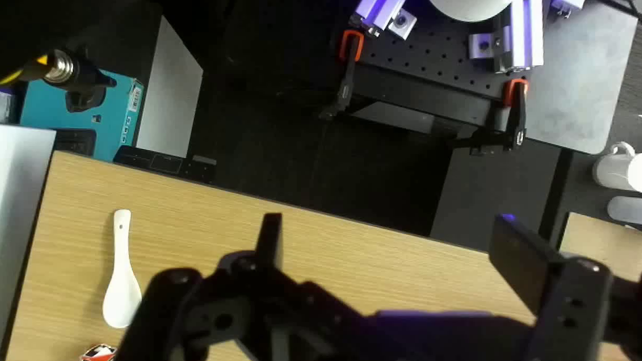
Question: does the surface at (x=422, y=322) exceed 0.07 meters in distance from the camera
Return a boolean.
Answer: True

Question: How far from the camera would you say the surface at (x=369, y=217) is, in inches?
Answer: About 56.3 inches

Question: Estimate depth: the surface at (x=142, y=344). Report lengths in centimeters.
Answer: About 8.3 centimeters

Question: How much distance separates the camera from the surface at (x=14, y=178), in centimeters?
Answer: About 51.2 centimeters

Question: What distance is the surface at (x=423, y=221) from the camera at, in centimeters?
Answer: About 145.1 centimeters

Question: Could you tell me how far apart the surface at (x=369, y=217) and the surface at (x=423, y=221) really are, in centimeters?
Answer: About 20.7 centimeters

